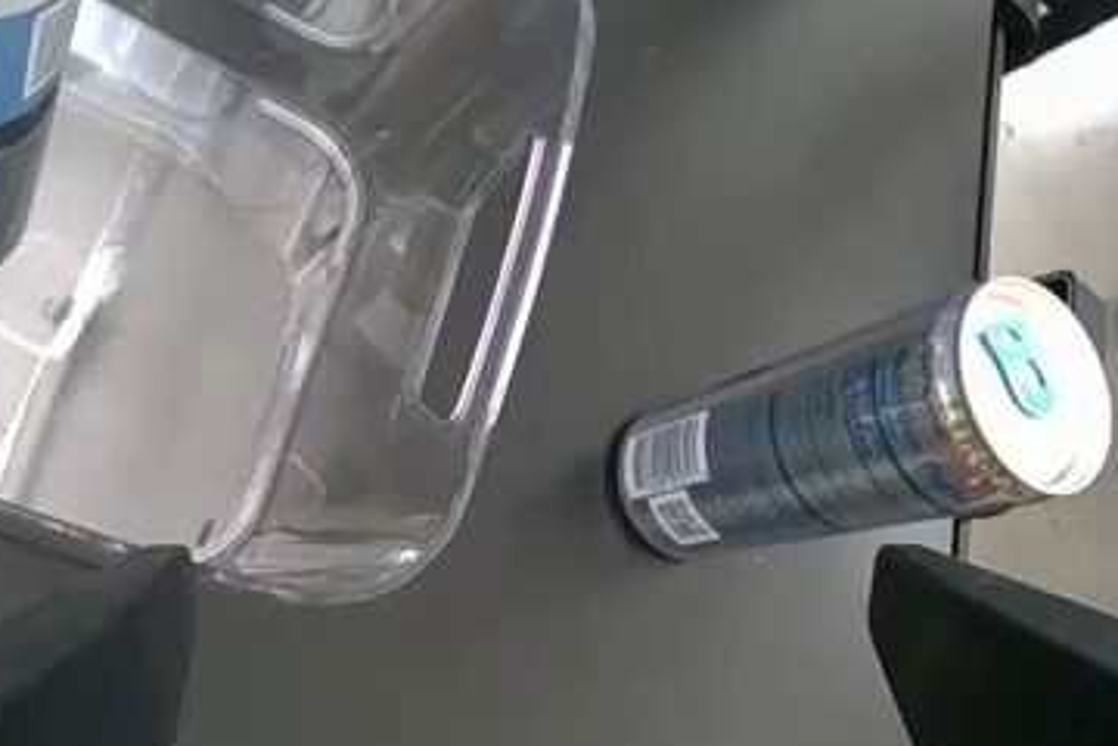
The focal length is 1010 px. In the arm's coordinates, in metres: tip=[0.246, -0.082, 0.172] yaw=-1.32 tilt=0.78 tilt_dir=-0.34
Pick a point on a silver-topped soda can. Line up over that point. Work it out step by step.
Silver-topped soda can: pixel (936, 421)
Going straight down, the gripper lands at: (171, 653)
Gap right in the picture ≈ 0.136 m
Gap up in the picture ≈ 0.049 m
Picture right, in the arm's axes = (cos(yaw), sin(yaw)) = (cos(-1.32), sin(-1.32)) = (0.248, -0.969)
Picture up, in the arm's axes = (-sin(yaw), cos(yaw)) = (0.969, 0.248)
Move = gap right · picture right + gap up · picture up = 0.136 · (0.248, -0.969) + 0.049 · (0.969, 0.248) = (0.081, -0.120) m
New position = tip + move = (0.246, -0.082) + (0.081, -0.120) = (0.327, -0.202) m
Distance to move = √(0.081² + (-0.120)²) = 0.145 m
Lined up already (within 0.02 m)? 0.145 ≥ 0.02, so no
